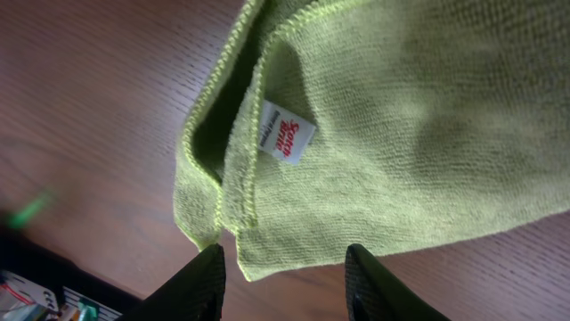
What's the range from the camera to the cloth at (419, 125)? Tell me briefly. From where the picture was taken, the cloth at (419, 125) is about 11.4 centimetres away.
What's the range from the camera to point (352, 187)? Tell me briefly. From where the picture was taken, point (352, 187) is about 14.5 centimetres away.
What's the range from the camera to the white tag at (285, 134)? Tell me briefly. From where the picture was taken, the white tag at (285, 134) is about 13.8 centimetres away.
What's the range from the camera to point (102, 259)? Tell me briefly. From where the picture was taken, point (102, 259) is about 30.3 centimetres away.
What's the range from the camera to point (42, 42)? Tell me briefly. From where the picture was taken, point (42, 42) is about 15.8 centimetres away.
